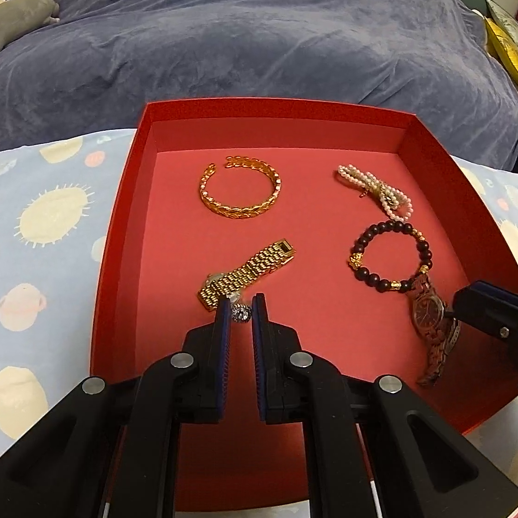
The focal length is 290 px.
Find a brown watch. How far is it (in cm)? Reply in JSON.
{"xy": [434, 326], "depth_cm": 13.7}
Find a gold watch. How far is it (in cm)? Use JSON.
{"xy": [246, 275], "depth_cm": 16.2}
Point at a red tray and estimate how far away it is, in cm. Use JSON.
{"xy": [130, 210], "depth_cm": 15.4}
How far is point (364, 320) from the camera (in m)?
0.153
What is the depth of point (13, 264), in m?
0.156
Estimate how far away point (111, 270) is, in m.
0.120
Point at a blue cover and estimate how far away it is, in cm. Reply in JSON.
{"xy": [241, 24], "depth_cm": 54.3}
